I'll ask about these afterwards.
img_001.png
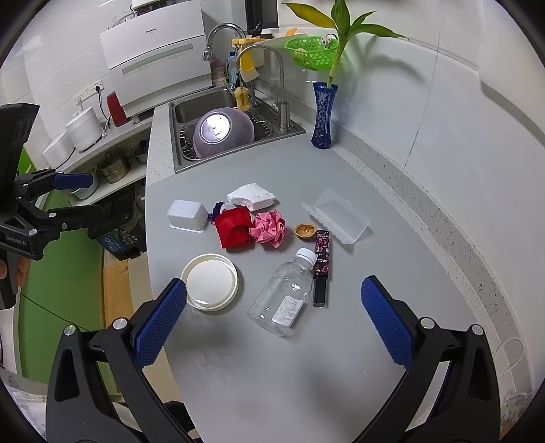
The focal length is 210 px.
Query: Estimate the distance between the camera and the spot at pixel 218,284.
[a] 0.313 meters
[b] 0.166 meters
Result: a
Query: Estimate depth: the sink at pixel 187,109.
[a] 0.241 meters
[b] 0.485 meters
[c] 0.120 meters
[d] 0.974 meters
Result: d
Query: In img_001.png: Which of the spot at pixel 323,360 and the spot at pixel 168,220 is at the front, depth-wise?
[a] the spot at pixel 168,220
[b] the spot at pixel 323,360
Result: b
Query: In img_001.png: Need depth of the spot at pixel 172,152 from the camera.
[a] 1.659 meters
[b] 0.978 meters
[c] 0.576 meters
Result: c
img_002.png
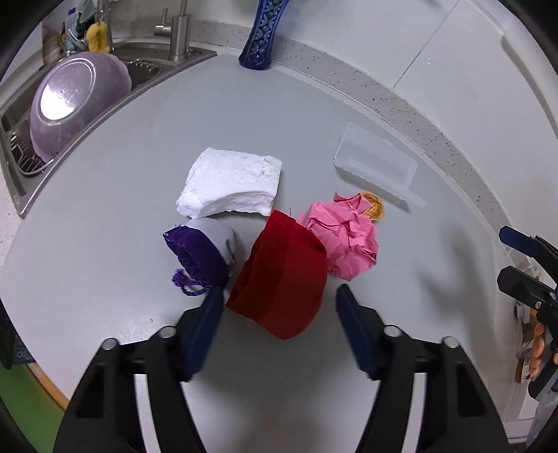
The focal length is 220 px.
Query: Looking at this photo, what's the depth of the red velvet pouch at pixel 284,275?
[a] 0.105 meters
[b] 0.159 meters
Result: a
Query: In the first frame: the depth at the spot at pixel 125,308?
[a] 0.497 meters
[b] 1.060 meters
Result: b
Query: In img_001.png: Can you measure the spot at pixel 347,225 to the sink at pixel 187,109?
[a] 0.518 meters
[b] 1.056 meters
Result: b
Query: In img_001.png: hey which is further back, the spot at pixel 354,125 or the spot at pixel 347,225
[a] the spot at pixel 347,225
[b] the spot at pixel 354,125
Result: b
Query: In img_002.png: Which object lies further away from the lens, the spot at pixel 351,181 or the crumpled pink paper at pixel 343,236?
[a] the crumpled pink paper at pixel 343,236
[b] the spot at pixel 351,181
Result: b
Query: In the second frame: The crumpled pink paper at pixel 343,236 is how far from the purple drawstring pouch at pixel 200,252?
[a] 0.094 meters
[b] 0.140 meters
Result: a
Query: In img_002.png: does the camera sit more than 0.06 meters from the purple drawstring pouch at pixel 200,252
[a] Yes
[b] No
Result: a
